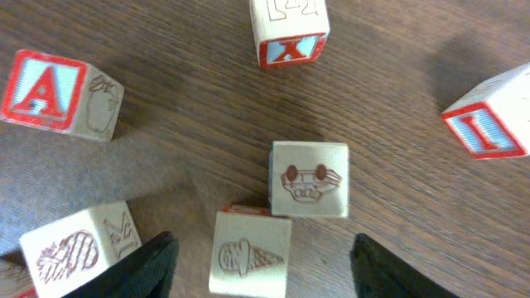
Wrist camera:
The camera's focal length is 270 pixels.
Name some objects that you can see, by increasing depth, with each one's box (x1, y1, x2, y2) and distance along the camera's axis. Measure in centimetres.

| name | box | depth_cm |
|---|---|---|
| wooden alphabet block | [20, 201, 141, 297] | 10.5 |
| wooden alphabet block | [210, 206, 292, 298] | 10.6 |
| wooden alphabet block | [269, 142, 349, 218] | 11.0 |
| wooden alphabet block | [0, 50, 124, 141] | 11.0 |
| wooden alphabet block | [250, 0, 330, 68] | 12.0 |
| wooden alphabet block | [441, 64, 530, 159] | 12.1 |

